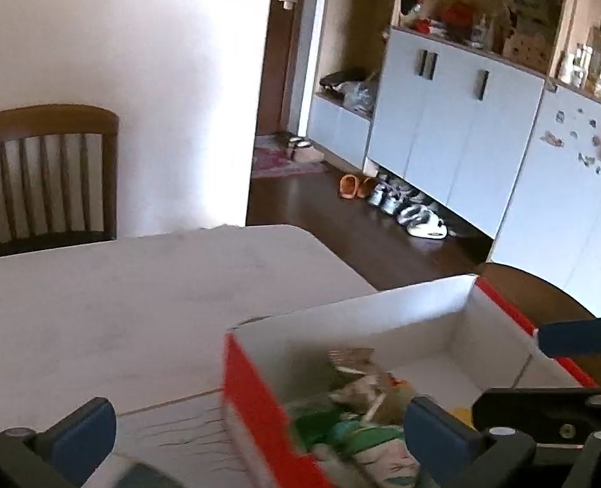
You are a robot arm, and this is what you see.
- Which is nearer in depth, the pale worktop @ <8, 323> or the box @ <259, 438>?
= box
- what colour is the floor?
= dark brown
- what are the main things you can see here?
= table, open box with packets, chairs, cabinets, shoes
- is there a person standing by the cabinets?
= no, there's nobody standing there.
